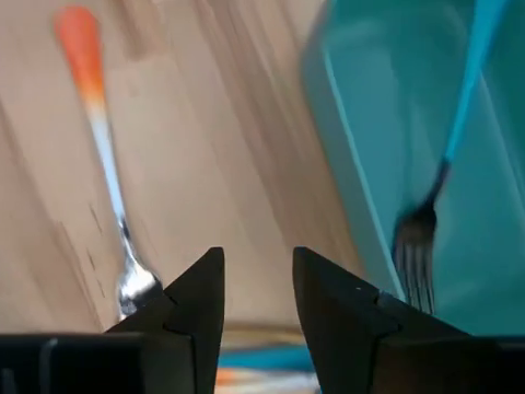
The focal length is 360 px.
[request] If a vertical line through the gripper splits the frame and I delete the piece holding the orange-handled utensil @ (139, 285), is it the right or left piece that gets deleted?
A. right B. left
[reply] B
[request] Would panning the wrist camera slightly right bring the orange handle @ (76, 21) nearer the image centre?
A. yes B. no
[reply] B
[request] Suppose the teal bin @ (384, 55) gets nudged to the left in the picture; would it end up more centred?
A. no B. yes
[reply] B
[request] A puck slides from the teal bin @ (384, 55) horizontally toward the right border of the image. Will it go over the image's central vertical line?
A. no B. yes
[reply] A
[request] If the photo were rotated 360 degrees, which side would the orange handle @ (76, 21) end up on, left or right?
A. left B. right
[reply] A
